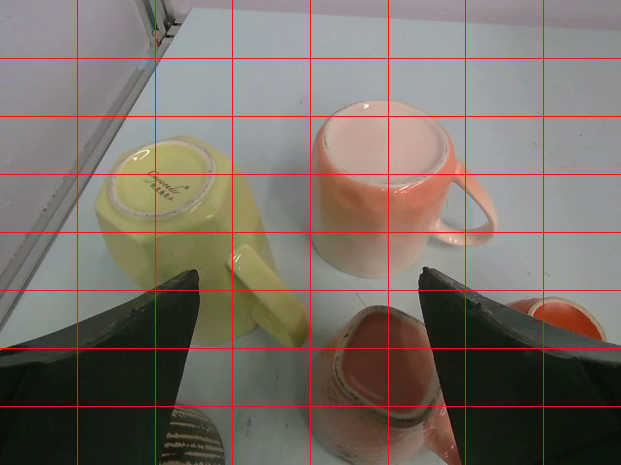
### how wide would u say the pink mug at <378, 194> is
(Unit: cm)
around 8.9 cm

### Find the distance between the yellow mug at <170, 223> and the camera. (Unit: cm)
around 15.6 cm

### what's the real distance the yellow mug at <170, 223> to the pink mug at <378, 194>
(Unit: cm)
around 10.3 cm

